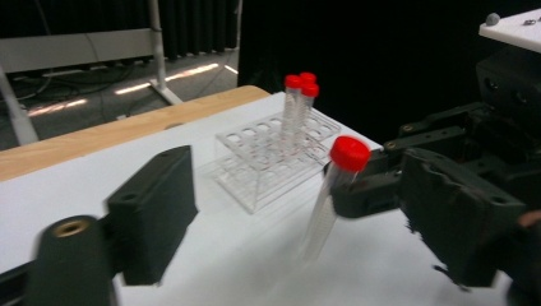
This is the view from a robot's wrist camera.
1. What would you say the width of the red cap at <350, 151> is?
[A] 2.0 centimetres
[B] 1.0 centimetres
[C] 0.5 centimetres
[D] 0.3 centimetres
A
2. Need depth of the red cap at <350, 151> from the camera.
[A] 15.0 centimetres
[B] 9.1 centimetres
A
